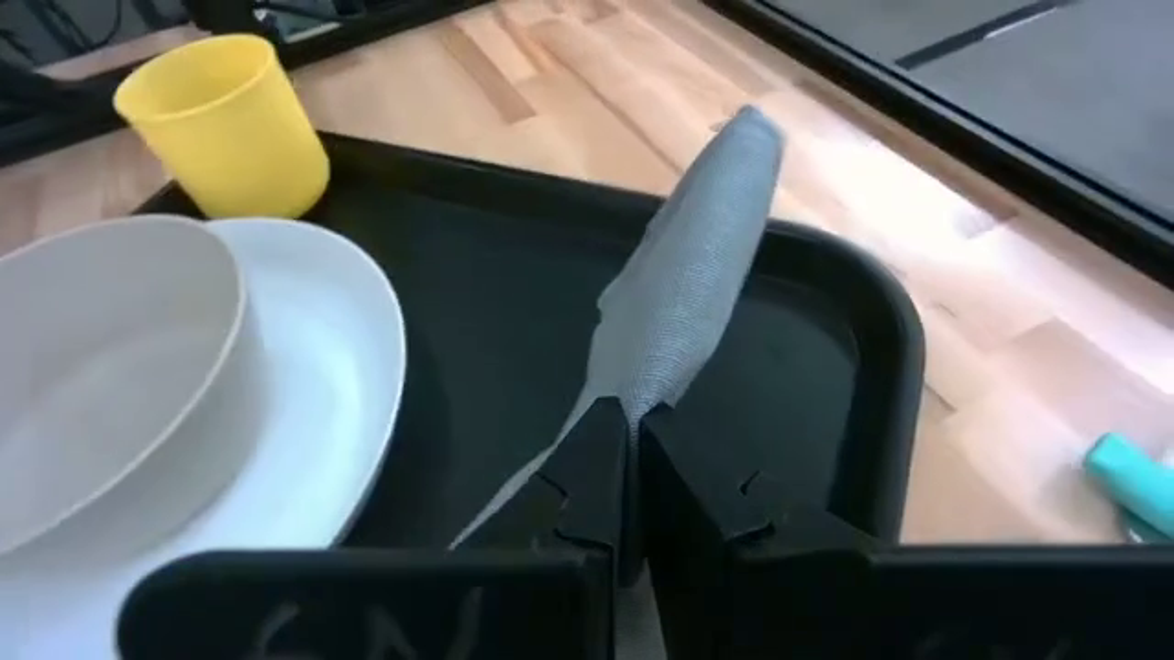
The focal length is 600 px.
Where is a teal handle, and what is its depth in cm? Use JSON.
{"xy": [1134, 479], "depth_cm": 21.4}
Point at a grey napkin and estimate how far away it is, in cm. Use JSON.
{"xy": [670, 296], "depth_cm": 11.6}
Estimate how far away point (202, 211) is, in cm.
38.5
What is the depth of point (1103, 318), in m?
0.27
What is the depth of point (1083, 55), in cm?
174.9
